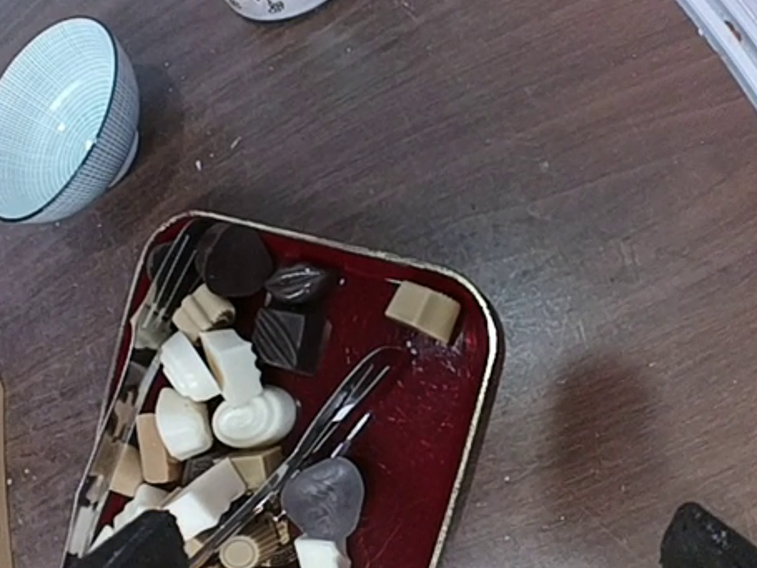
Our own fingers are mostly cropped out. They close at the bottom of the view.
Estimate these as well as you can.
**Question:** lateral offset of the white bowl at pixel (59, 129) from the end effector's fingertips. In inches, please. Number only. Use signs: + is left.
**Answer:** 8.2

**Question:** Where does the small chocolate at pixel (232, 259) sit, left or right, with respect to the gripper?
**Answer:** left

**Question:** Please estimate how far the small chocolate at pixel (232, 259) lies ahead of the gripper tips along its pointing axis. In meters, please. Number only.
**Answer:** 0.145

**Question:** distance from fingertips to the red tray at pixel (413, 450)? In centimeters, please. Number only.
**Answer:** 12.6

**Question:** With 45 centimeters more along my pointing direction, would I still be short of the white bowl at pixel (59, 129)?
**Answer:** No.

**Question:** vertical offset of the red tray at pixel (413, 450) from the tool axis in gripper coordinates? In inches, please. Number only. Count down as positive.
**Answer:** 2.9

